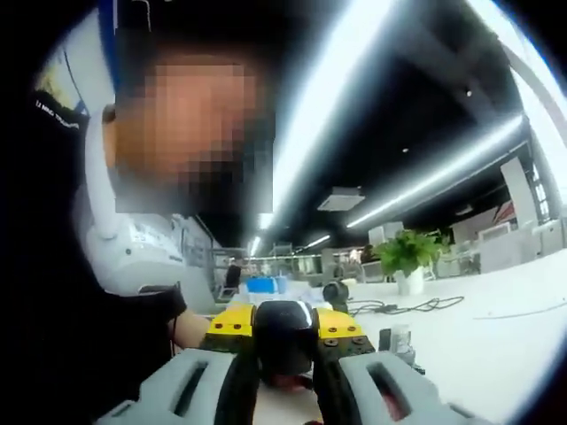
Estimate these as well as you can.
Input: Which is closer to the camera if you compare the dark rounded cap at pixel (285,335) and the potted plant at pixel (407,257)? Tell me briefly.
Output: The dark rounded cap.
Input: Which is closer to the camera if you compare the spot at pixel (373,153) and the spot at pixel (391,312)? Tell me briefly.
Output: The spot at pixel (391,312).
Input: Which is closer to the camera if you compare the spot at pixel (426,150) and the spot at pixel (444,135)? Tell me briefly.
Output: The spot at pixel (444,135).
Input: Which is closer to the camera if you compare the spot at pixel (280,142) and the spot at pixel (380,80)? Tell me briefly.
Output: The spot at pixel (380,80).
Input: What is the true 3D distance from the potted plant at pixel (407,257) to the dark rounded cap at pixel (285,335)? Tell me briefly.
Output: Looks like 0.86 m.
Input: What's the range from the camera to the spot at pixel (415,146)? Tell me briefly.
Output: The depth is 2.63 m.
